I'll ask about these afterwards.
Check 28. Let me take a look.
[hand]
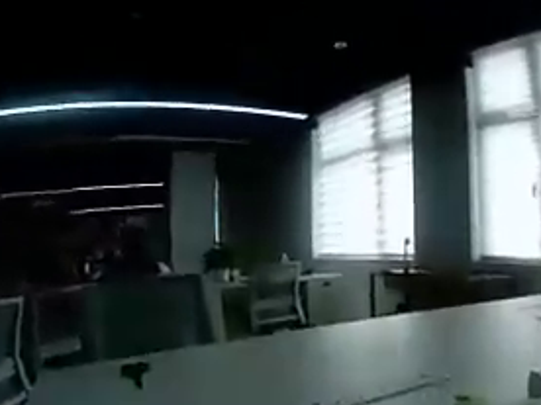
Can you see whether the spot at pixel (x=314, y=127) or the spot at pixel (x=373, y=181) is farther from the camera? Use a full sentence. Comparing the spot at pixel (x=314, y=127) with the spot at pixel (x=373, y=181), the object at greater depth is the spot at pixel (x=314, y=127).
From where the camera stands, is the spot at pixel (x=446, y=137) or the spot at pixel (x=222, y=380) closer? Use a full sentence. The nearer to the camera, of the spot at pixel (x=446, y=137) and the spot at pixel (x=222, y=380), is the spot at pixel (x=222, y=380).
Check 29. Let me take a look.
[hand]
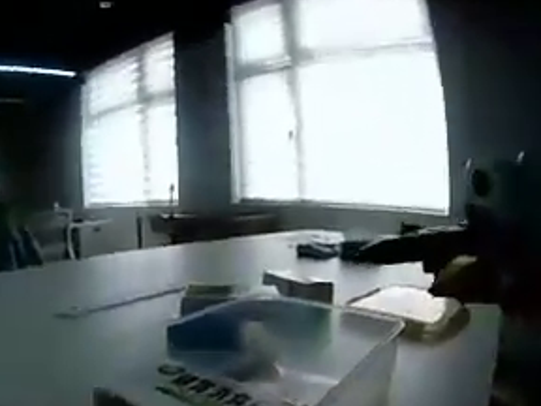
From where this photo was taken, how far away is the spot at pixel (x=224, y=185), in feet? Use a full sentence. From the viewpoint of this photo, the spot at pixel (x=224, y=185) is 11.3 feet away.
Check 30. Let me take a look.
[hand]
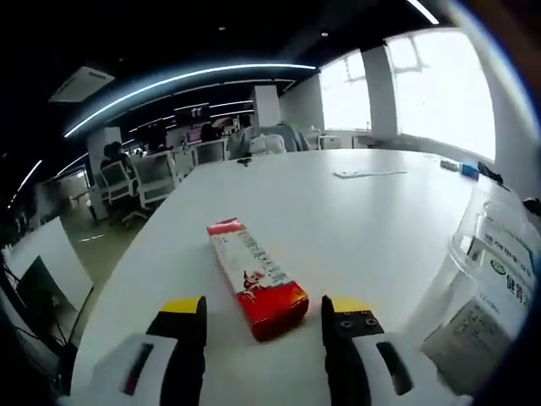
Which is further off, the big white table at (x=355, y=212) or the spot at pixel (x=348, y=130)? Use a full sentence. Measured from the camera, the farther of the big white table at (x=355, y=212) and the spot at pixel (x=348, y=130) is the spot at pixel (x=348, y=130).
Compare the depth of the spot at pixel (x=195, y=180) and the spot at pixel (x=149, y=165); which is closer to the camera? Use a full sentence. Weighing the spot at pixel (x=195, y=180) against the spot at pixel (x=149, y=165) for camera distance, the nearer is the spot at pixel (x=195, y=180).
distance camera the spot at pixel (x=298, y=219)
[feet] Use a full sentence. Measured from the camera, the spot at pixel (x=298, y=219) is 0.8 feet away.
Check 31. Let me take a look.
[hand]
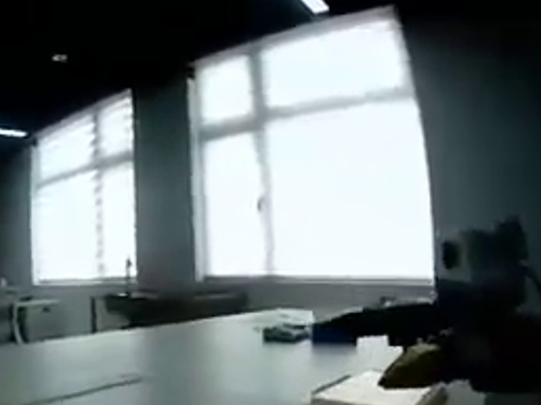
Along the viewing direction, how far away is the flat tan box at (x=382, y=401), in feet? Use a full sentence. The flat tan box at (x=382, y=401) sits 1.8 feet from the camera.
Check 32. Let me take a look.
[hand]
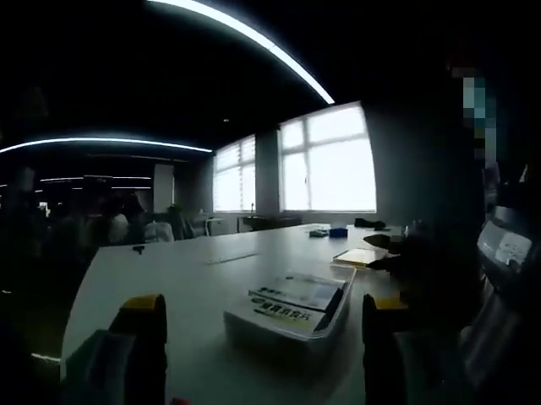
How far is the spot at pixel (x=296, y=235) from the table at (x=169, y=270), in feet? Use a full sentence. The 3D distance between the spot at pixel (x=296, y=235) and the table at (x=169, y=270) comes to 3.0 feet.
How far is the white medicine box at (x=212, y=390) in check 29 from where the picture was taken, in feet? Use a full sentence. The white medicine box at (x=212, y=390) in check 29 appears at a camera distance of 0.7 feet.
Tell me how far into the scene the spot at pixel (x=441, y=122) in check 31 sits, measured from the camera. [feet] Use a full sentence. The z-distance from the camera to the spot at pixel (x=441, y=122) in check 31 is 8.1 feet.
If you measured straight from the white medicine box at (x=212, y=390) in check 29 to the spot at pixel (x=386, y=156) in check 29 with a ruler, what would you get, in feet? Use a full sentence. The white medicine box at (x=212, y=390) in check 29 and the spot at pixel (x=386, y=156) in check 29 sit about 8.5 feet from each other.
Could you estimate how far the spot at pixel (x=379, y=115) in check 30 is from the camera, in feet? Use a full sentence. The spot at pixel (x=379, y=115) in check 30 sits 7.7 feet from the camera.
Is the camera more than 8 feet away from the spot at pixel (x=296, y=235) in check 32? No.
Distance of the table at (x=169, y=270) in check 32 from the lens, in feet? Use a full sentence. The estimated depth of the table at (x=169, y=270) in check 32 from the camera is 1.7 feet.
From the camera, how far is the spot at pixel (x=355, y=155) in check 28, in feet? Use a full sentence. The spot at pixel (x=355, y=155) in check 28 is at a depth of 15.4 feet.
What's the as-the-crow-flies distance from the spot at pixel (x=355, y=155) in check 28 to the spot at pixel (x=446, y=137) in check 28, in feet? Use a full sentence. Taking depth into account, the spot at pixel (x=355, y=155) in check 28 and the spot at pixel (x=446, y=137) in check 28 are 4.8 feet apart.
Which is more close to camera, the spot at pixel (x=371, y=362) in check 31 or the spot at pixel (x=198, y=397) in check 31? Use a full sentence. Looking at the spot at pixel (x=371, y=362) in check 31 and the spot at pixel (x=198, y=397) in check 31, what sits nearer the lens is the spot at pixel (x=198, y=397) in check 31.
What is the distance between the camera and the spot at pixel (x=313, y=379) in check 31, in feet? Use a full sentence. The spot at pixel (x=313, y=379) in check 31 lies at roughly 2.5 feet from the camera.
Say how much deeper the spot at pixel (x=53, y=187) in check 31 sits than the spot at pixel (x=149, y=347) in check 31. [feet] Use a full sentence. Depth-wise, the spot at pixel (x=53, y=187) in check 31 exceeds the spot at pixel (x=149, y=347) in check 31 by 11.1 feet.
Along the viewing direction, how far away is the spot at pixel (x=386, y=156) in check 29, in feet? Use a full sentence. Seen from the camera, the spot at pixel (x=386, y=156) in check 29 lies at a depth of 8.7 feet.
